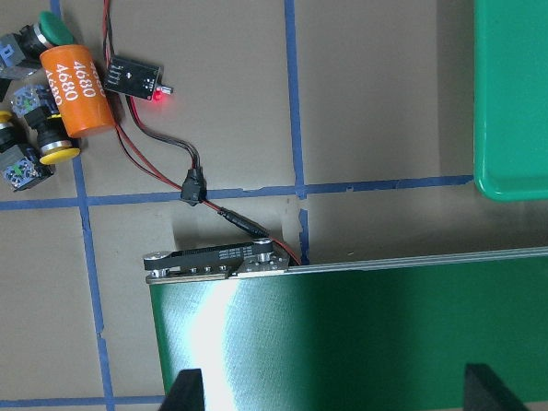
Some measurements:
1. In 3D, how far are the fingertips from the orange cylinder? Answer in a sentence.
I estimate 402 millimeters.
